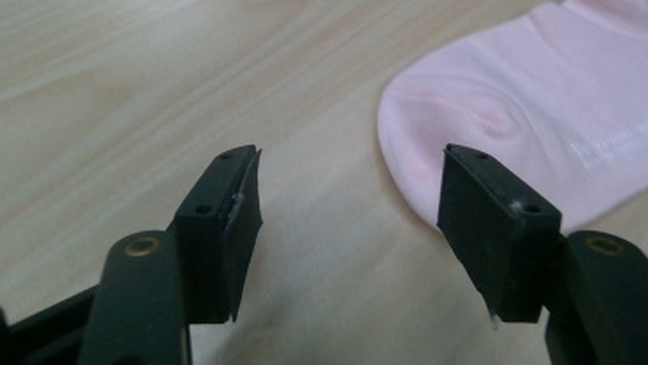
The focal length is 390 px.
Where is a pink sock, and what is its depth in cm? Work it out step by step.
Position in the image: (557, 92)
Edges: (513, 22), (615, 205)
Apparent size = sqrt((615 - 513)**2 + (205 - 22)**2) = 210 px
Actual size ~ 8.5 cm
Distance = focal length * actual size / apparent size = 390 * 8.5 / 210 = 15.8 cm
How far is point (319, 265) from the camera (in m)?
0.120
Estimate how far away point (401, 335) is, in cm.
11.3
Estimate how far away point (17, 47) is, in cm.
14.8
